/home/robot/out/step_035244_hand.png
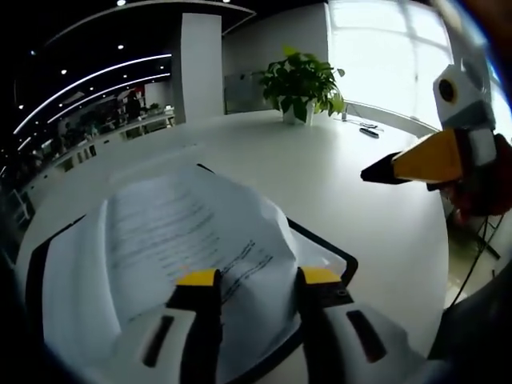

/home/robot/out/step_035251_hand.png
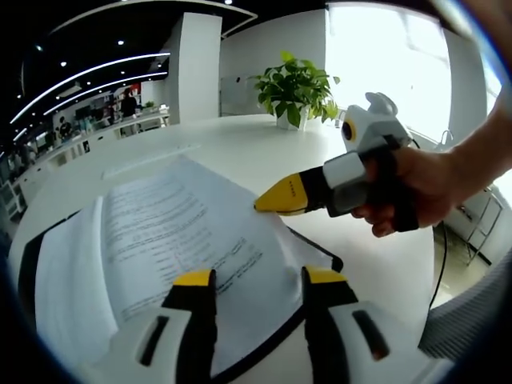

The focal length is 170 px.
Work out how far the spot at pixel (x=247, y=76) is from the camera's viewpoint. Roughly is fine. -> I'd estimate 2604 millimeters.
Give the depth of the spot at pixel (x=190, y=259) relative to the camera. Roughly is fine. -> Looks like 128 millimeters.
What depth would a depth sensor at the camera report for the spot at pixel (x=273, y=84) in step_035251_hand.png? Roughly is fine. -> It's 606 millimeters away.
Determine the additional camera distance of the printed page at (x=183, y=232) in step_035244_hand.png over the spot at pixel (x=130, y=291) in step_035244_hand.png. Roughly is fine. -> Looks like 63 millimeters.
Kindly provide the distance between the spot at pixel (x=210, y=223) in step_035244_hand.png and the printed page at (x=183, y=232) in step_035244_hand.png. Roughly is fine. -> Approximately 29 millimeters.
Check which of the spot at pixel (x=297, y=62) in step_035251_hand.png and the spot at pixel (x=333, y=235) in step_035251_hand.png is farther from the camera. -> Farther: the spot at pixel (x=297, y=62) in step_035251_hand.png
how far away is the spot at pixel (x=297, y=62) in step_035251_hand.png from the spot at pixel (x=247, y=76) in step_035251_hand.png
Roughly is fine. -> Approximately 2581 millimeters.
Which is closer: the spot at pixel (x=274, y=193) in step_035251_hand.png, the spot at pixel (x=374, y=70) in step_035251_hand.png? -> Looks like the spot at pixel (x=274, y=193) in step_035251_hand.png.
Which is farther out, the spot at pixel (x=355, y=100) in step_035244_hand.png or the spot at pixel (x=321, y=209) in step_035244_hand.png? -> It would be the spot at pixel (x=355, y=100) in step_035244_hand.png.
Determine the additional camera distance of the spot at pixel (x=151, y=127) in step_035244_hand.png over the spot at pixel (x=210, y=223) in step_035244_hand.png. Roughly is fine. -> Looks like 3054 millimeters.
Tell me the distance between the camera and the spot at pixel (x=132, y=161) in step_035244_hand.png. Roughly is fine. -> It's 390 millimeters away.
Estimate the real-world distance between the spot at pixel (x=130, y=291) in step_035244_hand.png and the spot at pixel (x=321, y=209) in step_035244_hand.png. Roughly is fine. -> Best guess: 219 millimeters.
